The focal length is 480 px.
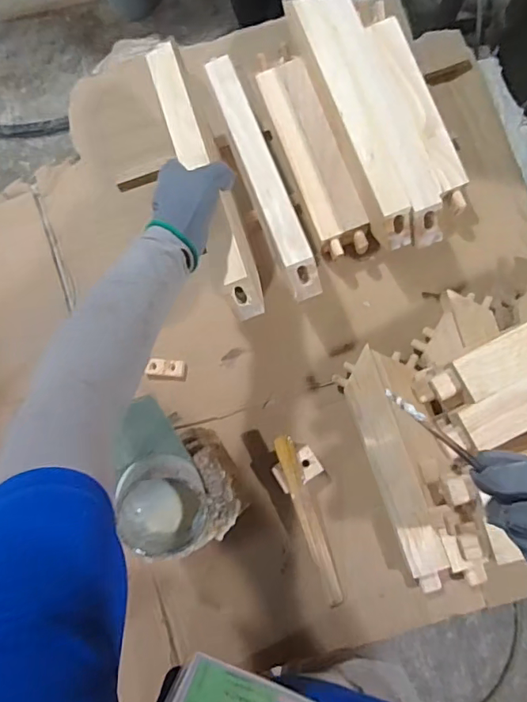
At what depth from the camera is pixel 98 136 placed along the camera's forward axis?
0.689 m

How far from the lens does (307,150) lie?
600mm

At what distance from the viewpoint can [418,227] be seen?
53.9 centimetres

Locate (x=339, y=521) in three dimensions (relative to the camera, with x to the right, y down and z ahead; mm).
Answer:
(94, 212, 587)

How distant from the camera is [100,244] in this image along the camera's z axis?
665mm

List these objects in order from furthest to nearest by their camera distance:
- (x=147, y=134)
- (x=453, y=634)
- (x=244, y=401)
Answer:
(x=453, y=634) → (x=147, y=134) → (x=244, y=401)

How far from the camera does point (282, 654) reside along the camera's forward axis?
0.573m

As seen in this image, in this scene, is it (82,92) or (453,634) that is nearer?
(82,92)

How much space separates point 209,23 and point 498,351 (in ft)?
4.927

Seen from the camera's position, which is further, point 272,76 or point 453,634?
point 453,634

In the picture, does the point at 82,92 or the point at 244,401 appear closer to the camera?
the point at 244,401

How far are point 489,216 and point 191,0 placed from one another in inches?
54.84

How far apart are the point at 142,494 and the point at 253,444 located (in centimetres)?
18.4

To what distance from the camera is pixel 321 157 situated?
1.964ft

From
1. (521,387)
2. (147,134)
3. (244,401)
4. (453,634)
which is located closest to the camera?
(521,387)

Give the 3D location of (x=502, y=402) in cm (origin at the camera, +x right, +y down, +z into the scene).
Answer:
(22.0, 4.8, 44.7)

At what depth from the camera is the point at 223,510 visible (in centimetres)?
47.9

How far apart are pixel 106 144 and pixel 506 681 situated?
145.8 centimetres

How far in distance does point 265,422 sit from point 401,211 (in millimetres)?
291

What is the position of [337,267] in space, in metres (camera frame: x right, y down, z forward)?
(0.094, -0.105, 0.629)

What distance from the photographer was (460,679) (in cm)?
119.7

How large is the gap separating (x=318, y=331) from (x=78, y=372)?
35.5cm

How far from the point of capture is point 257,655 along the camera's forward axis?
56.9 cm
